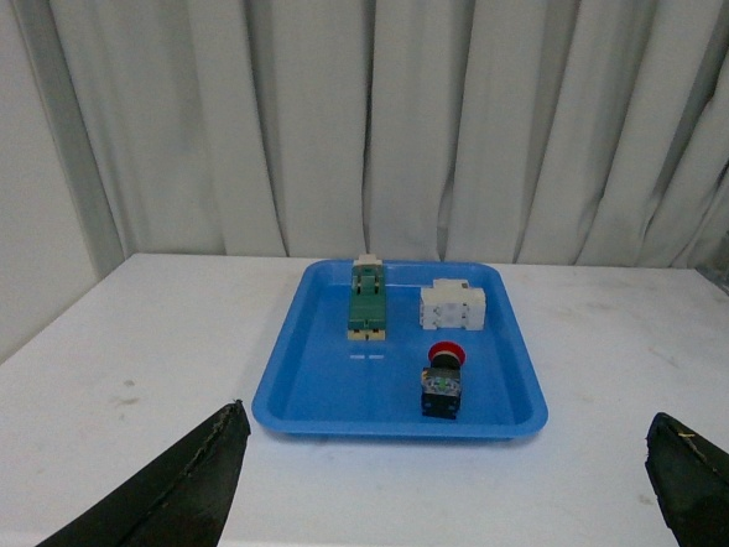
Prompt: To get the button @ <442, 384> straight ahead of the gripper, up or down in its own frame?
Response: Move down.

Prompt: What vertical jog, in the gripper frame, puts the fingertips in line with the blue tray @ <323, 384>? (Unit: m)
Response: The gripper should go 0.260 m down.

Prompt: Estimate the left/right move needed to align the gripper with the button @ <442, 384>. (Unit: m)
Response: I'd say 0.035 m right.

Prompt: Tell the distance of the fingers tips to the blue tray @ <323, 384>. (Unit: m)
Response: Roughly 0.426 m.

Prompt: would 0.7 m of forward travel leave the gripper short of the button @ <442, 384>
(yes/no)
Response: no

